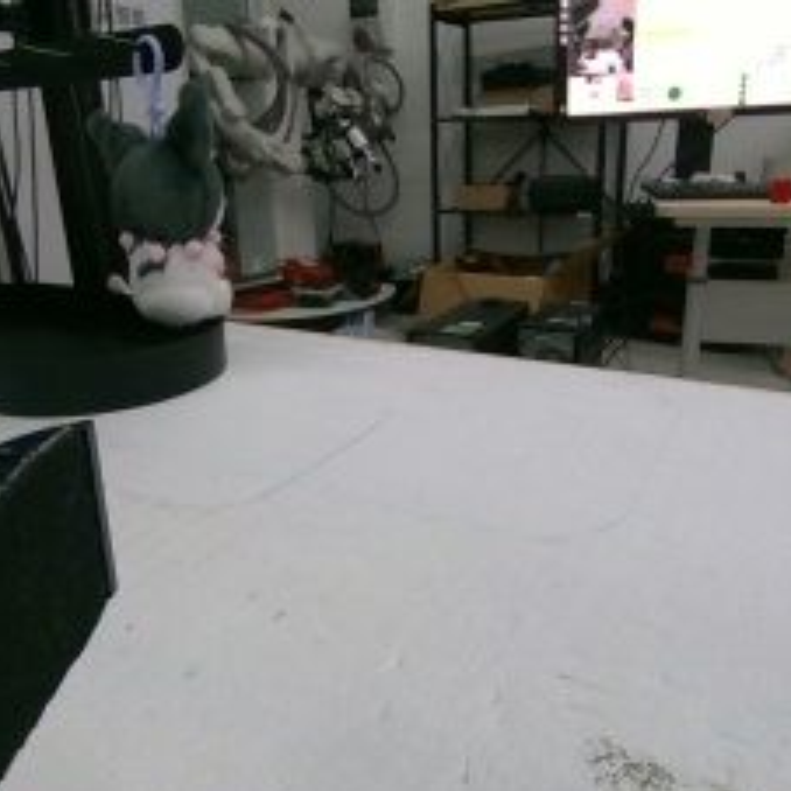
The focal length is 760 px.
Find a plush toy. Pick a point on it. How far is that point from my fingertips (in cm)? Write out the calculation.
Where the fingertips would meet: at (448, 463), depth ≈ 11.2 cm
Plush toy: at (162, 173), depth ≈ 44.9 cm
Forward = object depth − fingertip depth = 44.9 − 11.2 = 33.7 cm
Right of the fingertips ≈ -14.2 cm
Down from the fingertips ≈ -15.2 cm
Straight-line distance = √(forward² + right² + down²) = √(33.7² + (-14.2)² + (-15.2)²) = 39.6 cm
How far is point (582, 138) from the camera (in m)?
2.989
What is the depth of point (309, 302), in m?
3.028
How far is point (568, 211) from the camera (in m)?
2.884
